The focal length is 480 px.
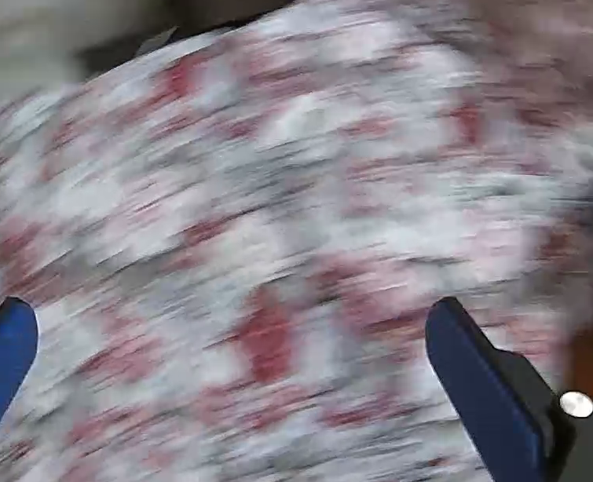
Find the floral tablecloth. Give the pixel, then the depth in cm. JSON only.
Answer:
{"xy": [203, 220], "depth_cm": 44.7}

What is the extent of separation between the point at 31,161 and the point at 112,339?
224mm

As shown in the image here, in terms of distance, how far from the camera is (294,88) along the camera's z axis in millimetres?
530

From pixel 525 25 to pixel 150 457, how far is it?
0.623 m

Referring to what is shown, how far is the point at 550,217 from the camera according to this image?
1.504ft

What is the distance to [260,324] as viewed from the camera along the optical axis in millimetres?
392

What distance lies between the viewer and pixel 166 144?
0.482 m

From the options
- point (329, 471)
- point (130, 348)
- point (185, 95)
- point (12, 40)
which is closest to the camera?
point (329, 471)

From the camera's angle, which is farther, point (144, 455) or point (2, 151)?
point (2, 151)

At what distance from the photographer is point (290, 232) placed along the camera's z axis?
44.5 centimetres

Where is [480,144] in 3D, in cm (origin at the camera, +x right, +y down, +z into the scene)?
(21.0, -10.1, 51.3)

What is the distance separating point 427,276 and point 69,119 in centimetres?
40.2

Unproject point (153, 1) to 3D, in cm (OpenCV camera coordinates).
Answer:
(-28.1, -48.0, 85.8)

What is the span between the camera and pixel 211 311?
39.2 centimetres

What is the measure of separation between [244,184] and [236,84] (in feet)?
0.420

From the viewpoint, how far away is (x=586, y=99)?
0.514 m

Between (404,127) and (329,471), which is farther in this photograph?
(404,127)

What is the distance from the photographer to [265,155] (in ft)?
1.614
